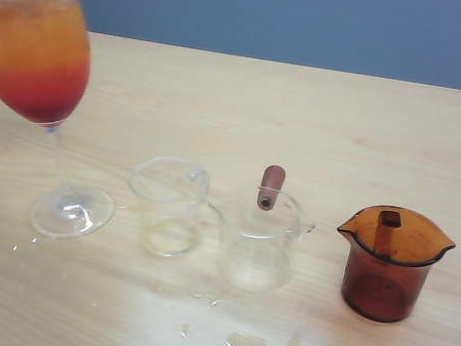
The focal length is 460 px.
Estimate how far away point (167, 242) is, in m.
0.382
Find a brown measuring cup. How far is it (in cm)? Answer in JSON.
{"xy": [392, 262], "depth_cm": 28.0}
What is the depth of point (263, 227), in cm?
39.6
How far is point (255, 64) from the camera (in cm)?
70.4
